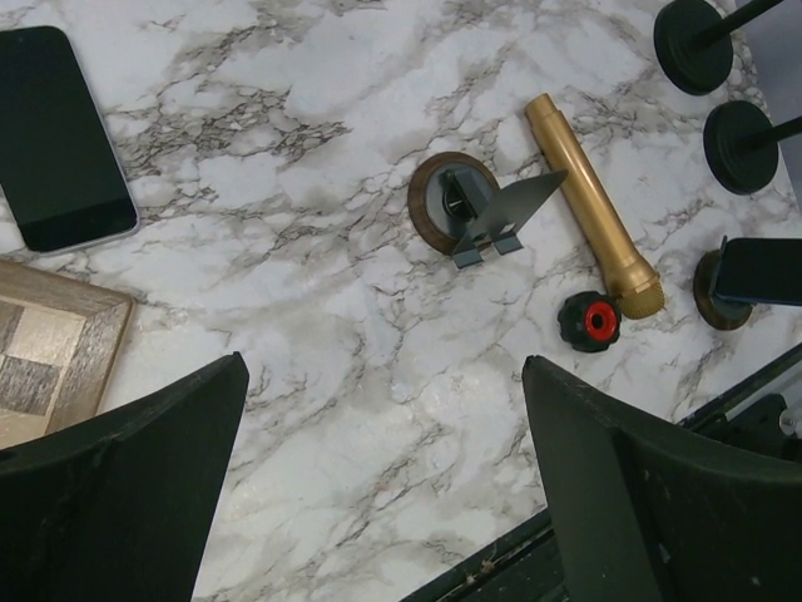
If every pixel's x were replaced by width minus x, which side would the chessboard at pixel (63, 325) land on, right or left? Right.
If x were measured rightward from the left edge, which of the chessboard at pixel (63, 325) and the image centre would have the higher x, the object or the centre? The centre.
Facing the same way as the lens, would the phone at pixel (63, 181) be off to your right or left? Left.
